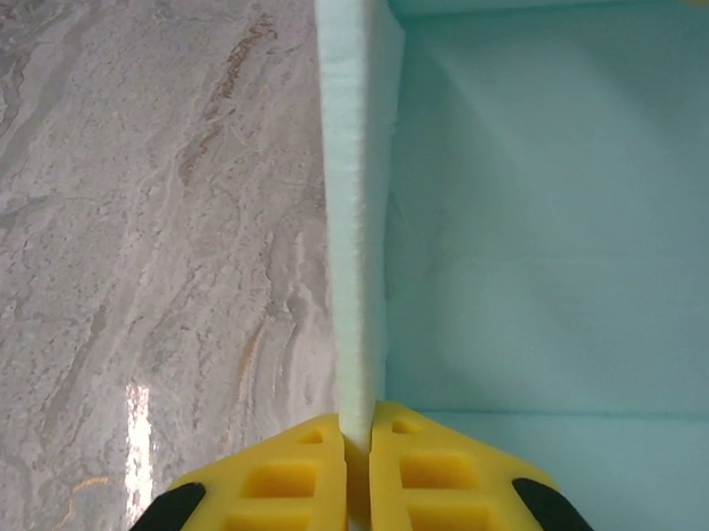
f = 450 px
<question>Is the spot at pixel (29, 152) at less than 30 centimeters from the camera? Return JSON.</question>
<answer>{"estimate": true}</answer>
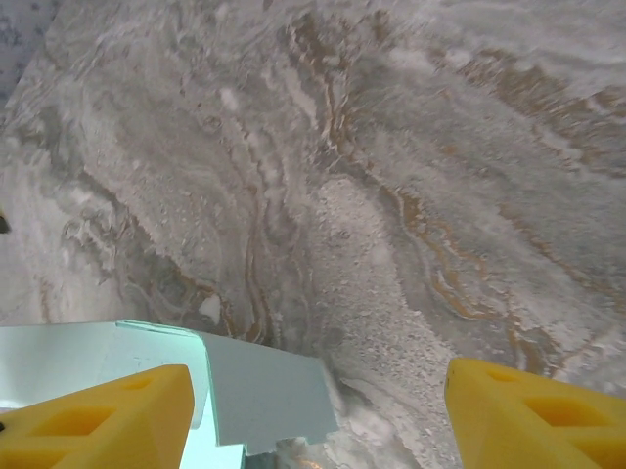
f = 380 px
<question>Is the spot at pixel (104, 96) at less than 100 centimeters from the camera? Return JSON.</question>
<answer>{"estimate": true}</answer>
